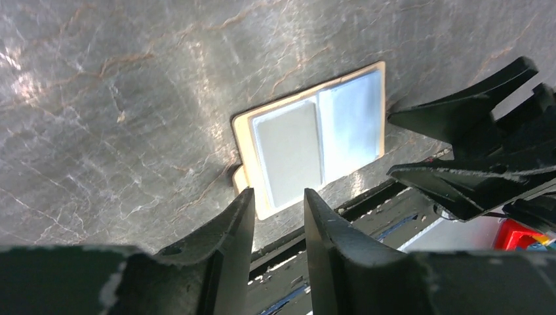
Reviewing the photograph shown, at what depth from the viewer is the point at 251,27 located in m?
0.19

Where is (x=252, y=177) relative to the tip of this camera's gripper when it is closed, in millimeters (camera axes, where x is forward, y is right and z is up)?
(83, -22, 3)

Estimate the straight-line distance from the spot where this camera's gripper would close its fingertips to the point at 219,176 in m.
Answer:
0.09

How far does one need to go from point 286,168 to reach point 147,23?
5.71 inches

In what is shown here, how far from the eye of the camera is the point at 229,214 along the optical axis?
0.349 ft

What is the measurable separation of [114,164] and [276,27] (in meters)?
0.14

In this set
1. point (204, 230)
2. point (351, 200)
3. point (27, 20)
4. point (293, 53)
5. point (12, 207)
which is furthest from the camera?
point (351, 200)

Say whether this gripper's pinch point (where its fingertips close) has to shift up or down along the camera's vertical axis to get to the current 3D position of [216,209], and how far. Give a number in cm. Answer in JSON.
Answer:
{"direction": "down", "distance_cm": 2.2}

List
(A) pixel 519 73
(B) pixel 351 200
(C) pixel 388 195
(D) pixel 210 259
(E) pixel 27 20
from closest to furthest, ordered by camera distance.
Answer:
1. (D) pixel 210 259
2. (E) pixel 27 20
3. (A) pixel 519 73
4. (B) pixel 351 200
5. (C) pixel 388 195

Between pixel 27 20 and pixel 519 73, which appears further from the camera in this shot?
pixel 519 73

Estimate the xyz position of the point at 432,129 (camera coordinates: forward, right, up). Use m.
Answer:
(0.297, 0.157, 0.031)

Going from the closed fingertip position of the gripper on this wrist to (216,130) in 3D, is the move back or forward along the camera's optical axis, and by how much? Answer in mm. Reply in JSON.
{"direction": "forward", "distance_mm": 54}

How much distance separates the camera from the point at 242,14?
0.18 m

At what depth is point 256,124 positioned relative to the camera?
0.21 metres

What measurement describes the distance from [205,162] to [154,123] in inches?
1.81

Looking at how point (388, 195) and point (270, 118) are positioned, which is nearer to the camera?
point (270, 118)

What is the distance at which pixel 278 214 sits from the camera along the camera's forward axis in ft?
0.90

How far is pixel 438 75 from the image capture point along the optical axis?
325 millimetres

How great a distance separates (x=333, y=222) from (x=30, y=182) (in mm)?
167

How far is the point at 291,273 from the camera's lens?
1.055 feet

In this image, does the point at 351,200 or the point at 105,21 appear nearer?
the point at 105,21

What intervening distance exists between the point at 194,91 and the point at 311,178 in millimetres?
134

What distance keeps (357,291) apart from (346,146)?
0.23 meters

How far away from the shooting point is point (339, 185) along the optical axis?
306mm

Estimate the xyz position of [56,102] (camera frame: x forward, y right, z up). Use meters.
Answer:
(0.148, -0.119, 0.030)

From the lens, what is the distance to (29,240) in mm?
166

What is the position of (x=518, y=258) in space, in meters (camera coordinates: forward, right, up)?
(0.033, 0.028, -0.012)
